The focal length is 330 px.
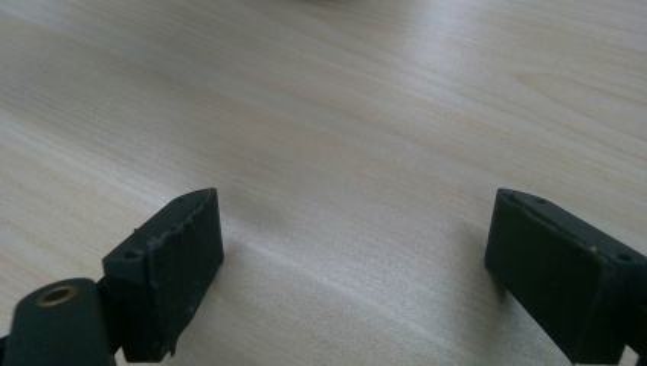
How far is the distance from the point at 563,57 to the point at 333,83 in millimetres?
102

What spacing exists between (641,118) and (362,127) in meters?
0.11

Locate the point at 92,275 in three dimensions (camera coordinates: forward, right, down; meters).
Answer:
(0.099, -0.069, 0.028)

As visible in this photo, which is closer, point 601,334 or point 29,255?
point 601,334

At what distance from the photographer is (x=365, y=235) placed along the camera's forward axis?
10.5cm

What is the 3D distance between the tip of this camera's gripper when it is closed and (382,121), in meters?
0.04

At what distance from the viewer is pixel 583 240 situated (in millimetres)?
61

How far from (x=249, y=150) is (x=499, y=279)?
0.09 metres

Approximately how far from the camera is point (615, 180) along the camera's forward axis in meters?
0.11

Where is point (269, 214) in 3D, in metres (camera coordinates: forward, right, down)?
(0.108, -0.017, 0.010)

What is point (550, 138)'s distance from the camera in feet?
0.40

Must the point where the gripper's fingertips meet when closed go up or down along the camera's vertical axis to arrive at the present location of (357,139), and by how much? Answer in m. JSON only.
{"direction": "up", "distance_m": 0.023}

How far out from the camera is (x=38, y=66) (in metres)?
0.14

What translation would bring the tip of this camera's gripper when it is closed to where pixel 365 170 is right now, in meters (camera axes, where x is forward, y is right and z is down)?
(0.004, 0.006, -0.011)

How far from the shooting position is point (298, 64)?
5.55 inches

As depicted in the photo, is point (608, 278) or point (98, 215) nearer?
point (608, 278)

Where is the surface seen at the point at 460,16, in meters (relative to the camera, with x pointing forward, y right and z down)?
(0.157, 0.065, -0.079)

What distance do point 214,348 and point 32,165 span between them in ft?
0.31

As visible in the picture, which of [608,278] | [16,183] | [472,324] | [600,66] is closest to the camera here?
[608,278]

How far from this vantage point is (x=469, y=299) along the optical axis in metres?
0.10

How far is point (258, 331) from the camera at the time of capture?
92 millimetres

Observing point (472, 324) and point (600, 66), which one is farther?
point (600, 66)

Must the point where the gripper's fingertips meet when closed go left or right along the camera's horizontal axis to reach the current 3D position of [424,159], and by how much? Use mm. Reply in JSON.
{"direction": "right", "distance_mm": 28}

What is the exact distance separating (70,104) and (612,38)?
0.23m

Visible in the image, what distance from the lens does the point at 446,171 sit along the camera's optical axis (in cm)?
11.6

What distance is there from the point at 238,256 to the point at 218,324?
0.064 ft

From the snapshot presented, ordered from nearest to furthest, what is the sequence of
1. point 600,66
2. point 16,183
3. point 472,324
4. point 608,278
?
1. point 608,278
2. point 472,324
3. point 16,183
4. point 600,66
